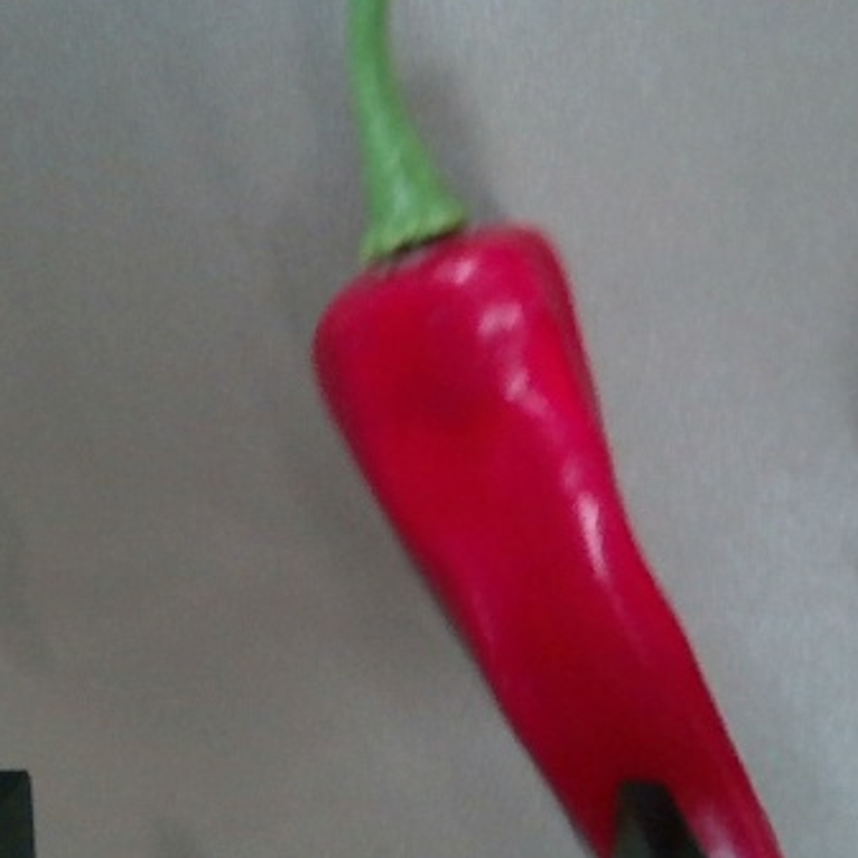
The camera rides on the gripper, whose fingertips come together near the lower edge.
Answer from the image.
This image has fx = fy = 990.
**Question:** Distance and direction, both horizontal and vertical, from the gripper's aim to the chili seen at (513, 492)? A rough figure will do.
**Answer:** 0.03 metres right, then 0.06 metres up

